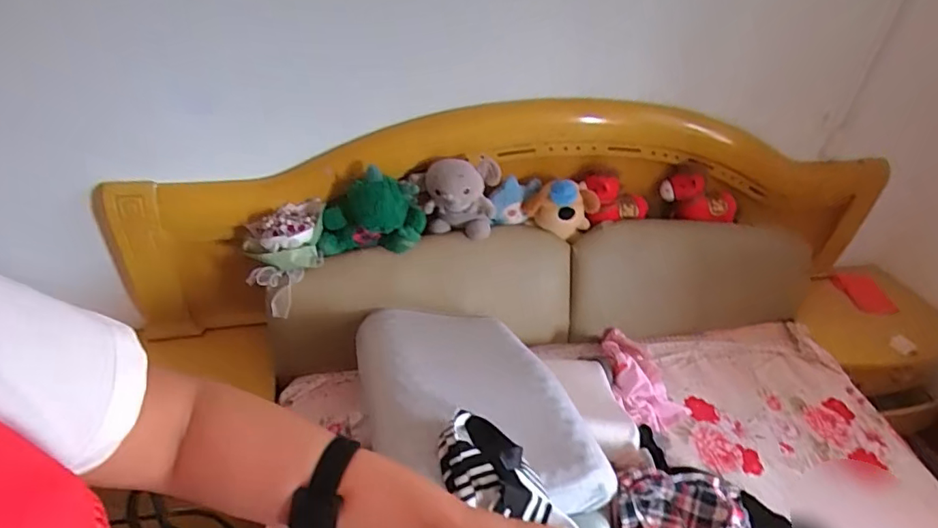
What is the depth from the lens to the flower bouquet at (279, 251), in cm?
116.1
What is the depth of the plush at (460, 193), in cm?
124.5
